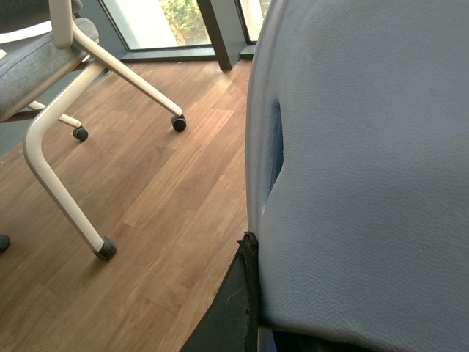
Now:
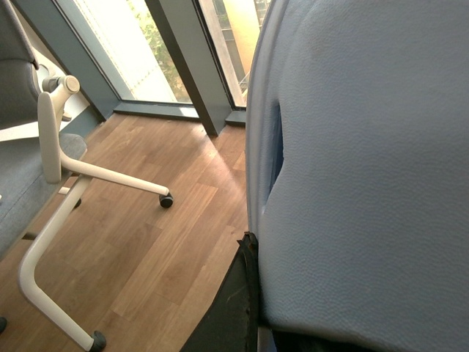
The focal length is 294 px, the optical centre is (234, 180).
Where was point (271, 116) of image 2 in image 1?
on the gripper
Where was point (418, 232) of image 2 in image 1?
on the gripper
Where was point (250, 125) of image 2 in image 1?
on the gripper
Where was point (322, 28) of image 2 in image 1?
on the gripper
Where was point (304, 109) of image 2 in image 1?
on the gripper
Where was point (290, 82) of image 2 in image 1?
on the gripper
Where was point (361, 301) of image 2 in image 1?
on the gripper
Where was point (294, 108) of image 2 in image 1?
on the gripper
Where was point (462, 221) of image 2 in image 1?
on the gripper
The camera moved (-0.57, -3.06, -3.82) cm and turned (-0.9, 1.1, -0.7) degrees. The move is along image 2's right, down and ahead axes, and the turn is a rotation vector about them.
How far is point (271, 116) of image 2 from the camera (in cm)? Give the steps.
Same point in image 1: it moves with the camera, so can't triangulate
Depth by eye ≈ 8.5 cm
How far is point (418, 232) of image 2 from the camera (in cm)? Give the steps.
Same point in image 1: it moves with the camera, so can't triangulate
Depth by eye ≈ 5.9 cm
